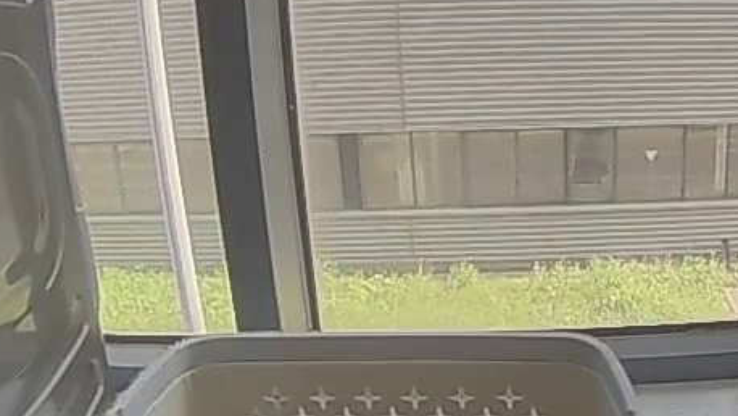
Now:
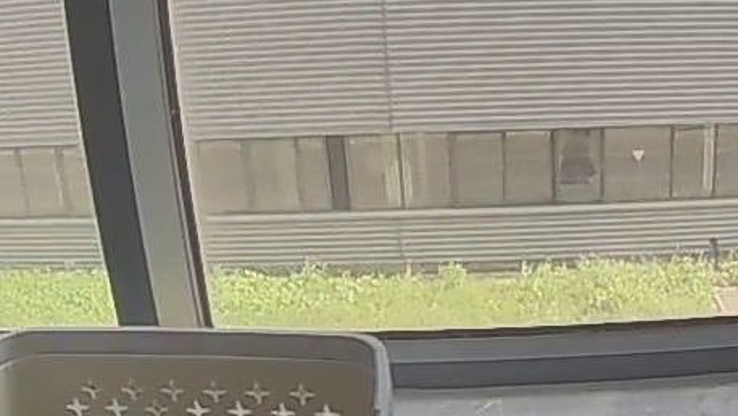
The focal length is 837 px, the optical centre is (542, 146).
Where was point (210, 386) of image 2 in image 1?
[409, 392]
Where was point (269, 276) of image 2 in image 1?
[383, 275]
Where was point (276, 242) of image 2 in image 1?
[392, 241]
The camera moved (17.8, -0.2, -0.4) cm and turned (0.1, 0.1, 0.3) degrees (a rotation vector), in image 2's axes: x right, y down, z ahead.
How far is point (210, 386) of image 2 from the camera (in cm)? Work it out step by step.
Match in image 1: (409, 392)
Lens distortion: too large to triangulate
Depth by eye ≈ 68.9 cm
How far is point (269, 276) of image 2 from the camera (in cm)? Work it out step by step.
Match in image 1: (383, 275)
Lens distortion: too large to triangulate
Depth by eye ≈ 124.0 cm
